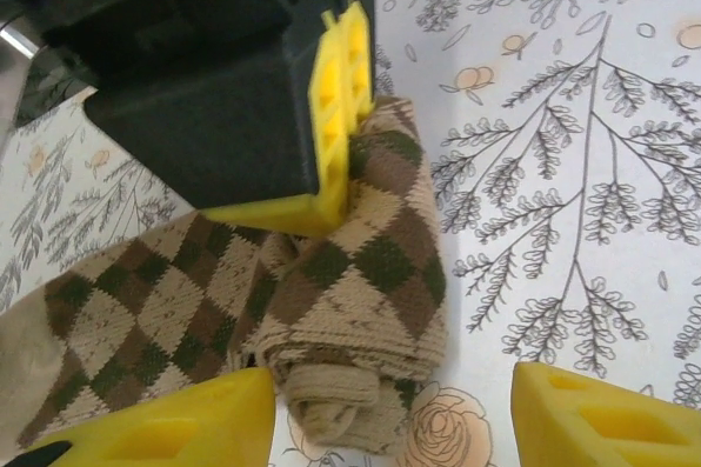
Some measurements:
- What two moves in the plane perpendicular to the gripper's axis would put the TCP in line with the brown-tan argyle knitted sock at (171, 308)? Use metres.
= left by 0.077 and down by 0.028
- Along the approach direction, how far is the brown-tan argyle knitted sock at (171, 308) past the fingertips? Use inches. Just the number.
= 2.5
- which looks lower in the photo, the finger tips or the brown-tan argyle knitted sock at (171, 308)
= the finger tips
